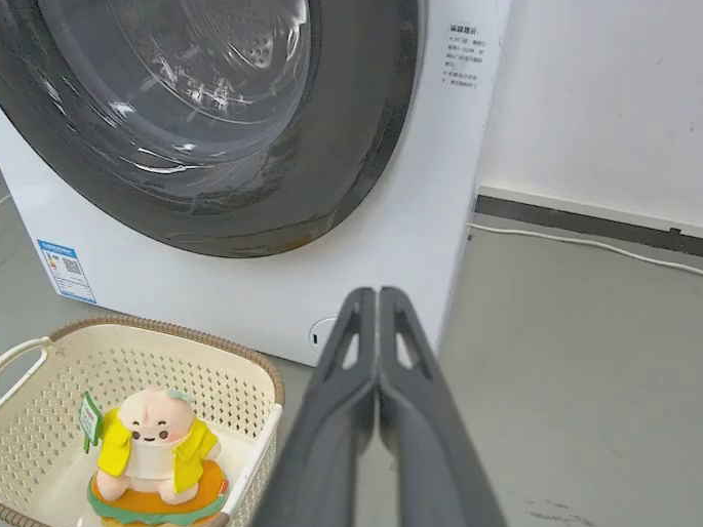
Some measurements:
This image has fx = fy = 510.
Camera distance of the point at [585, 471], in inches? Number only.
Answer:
25.1
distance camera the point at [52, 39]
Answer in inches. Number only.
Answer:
21.1
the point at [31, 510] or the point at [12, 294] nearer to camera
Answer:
point at [31, 510]
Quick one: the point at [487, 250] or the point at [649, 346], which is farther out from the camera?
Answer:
point at [487, 250]
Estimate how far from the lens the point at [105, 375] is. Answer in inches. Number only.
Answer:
25.3
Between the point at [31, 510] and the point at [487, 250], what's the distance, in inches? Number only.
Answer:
32.9
